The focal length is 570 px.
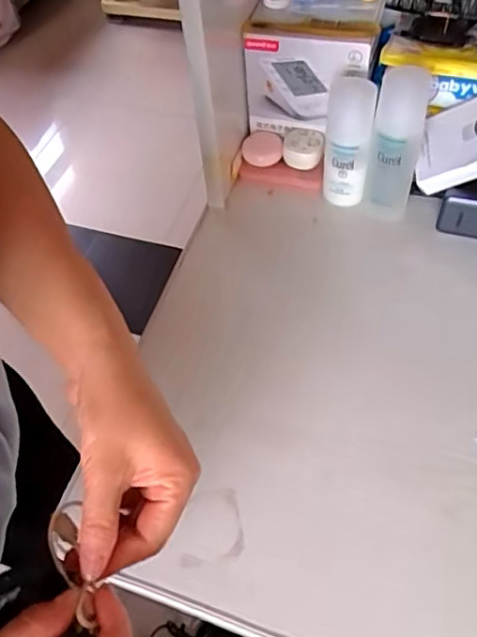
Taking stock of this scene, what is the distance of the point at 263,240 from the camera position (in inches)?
24.65

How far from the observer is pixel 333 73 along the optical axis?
0.569 meters

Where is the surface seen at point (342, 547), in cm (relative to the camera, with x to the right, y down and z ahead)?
(7.6, 16.7, 44.8)

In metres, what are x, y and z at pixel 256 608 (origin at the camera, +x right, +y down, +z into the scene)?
(0.012, 0.201, 0.428)

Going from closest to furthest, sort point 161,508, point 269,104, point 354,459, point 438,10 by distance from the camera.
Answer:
point 161,508
point 354,459
point 438,10
point 269,104

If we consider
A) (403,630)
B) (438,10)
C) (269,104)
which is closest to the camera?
(403,630)

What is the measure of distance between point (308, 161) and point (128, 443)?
41.9 centimetres

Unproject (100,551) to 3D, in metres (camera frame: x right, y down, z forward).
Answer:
(-0.072, 0.120, 0.311)

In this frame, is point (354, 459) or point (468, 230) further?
point (468, 230)

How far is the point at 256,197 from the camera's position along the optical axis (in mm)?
648

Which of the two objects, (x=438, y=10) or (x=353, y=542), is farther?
(x=438, y=10)

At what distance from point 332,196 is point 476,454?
29.5 centimetres

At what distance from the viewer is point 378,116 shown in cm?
53.0

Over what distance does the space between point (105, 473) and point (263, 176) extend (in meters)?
0.430

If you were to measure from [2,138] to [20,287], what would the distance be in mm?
100

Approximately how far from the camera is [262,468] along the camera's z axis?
19.24 inches

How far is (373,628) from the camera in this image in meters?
0.419

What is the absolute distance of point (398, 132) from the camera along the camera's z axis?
524mm

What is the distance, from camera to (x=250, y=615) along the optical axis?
42.6cm

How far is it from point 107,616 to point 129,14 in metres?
2.449

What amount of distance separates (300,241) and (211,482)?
0.273m

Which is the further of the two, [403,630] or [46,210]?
[403,630]

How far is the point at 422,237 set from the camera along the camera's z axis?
0.607 metres
